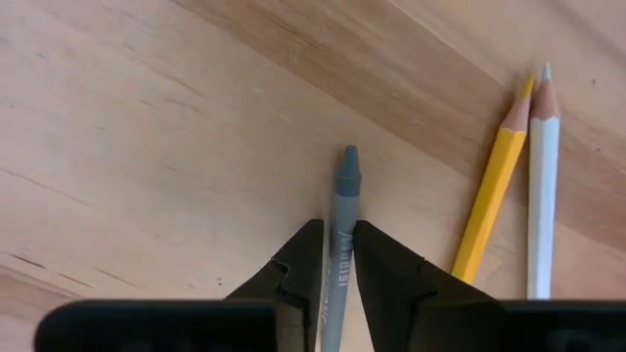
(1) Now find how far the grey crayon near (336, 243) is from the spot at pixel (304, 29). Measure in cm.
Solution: 5.8 centimeters.
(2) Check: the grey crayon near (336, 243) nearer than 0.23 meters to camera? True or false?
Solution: True.
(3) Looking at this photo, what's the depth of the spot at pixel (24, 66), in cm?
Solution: 7.2 centimeters.
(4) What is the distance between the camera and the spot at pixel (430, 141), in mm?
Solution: 84 millimeters.
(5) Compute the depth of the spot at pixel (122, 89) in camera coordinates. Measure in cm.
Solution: 7.5 centimeters.
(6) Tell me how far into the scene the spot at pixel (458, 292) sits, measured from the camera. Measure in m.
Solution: 0.061 meters.
